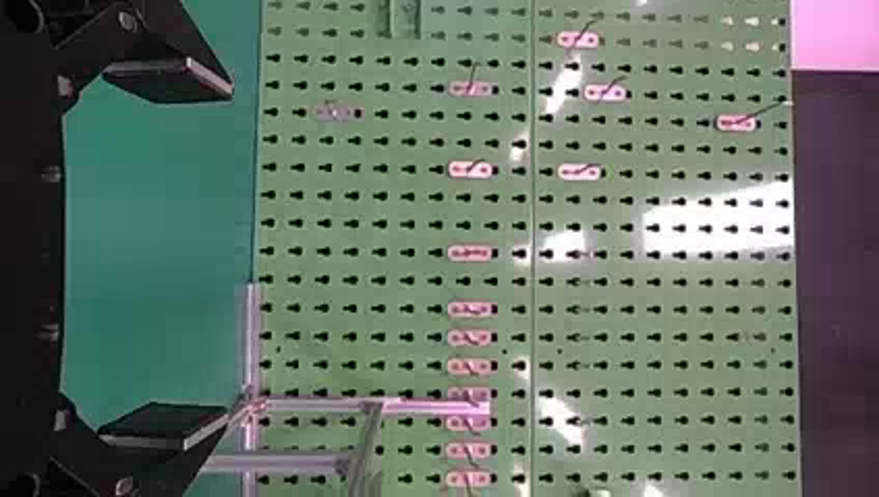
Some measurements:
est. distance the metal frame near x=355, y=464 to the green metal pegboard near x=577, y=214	55 centimetres.
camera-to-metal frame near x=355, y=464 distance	51 centimetres.
